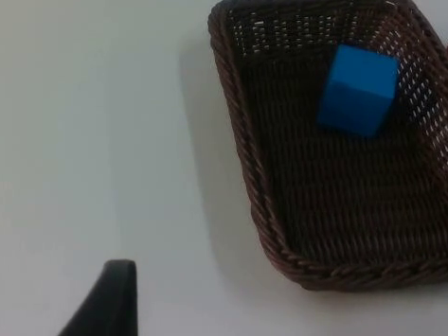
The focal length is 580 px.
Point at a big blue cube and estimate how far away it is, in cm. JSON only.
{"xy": [357, 89], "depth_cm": 46.2}
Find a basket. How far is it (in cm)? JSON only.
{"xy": [247, 166], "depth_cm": 41.2}
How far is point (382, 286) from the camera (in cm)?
35.8
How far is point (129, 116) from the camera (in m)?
0.541
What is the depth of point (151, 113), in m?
0.544
